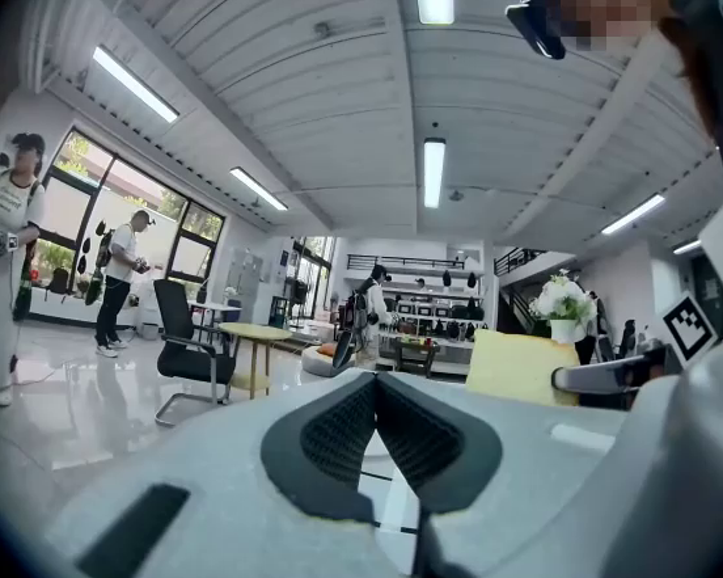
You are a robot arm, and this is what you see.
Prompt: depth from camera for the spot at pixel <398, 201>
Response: ~315.1 cm

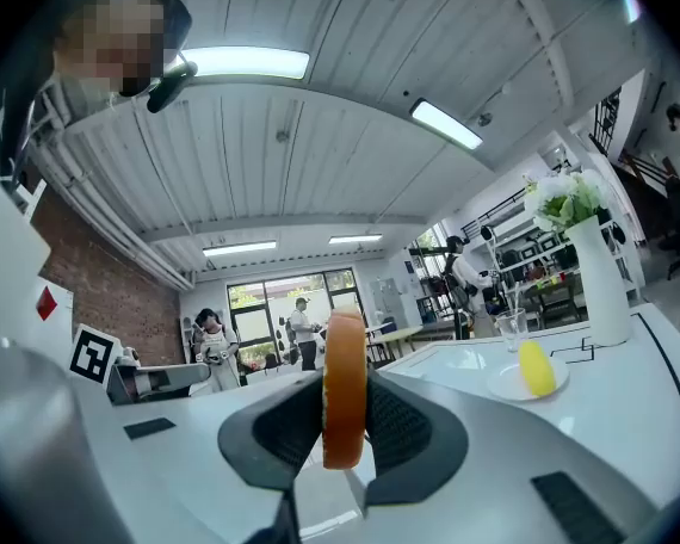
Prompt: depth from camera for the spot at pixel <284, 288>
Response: ~466.7 cm

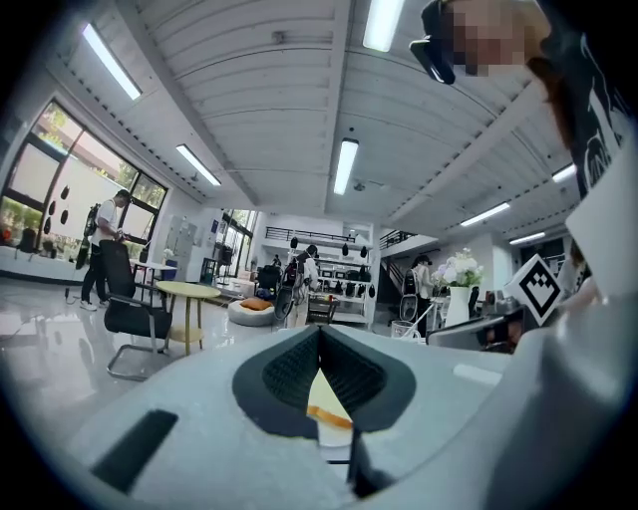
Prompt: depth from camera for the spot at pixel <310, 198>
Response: ~364.4 cm

